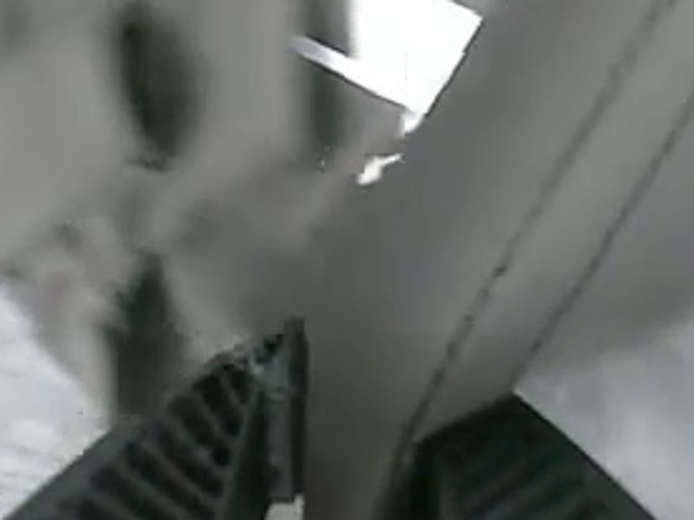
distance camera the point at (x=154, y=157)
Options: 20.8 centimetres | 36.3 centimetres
20.8 centimetres
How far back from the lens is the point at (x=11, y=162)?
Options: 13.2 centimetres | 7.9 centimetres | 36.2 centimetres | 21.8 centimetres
21.8 centimetres
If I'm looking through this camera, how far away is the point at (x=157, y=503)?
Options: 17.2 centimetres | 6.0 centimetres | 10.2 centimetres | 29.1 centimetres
10.2 centimetres
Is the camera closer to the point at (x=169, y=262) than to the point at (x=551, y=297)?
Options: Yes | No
No
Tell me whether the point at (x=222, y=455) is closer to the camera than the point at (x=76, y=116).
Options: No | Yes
Yes
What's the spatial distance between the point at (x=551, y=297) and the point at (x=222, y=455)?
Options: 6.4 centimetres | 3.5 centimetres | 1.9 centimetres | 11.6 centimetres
3.5 centimetres
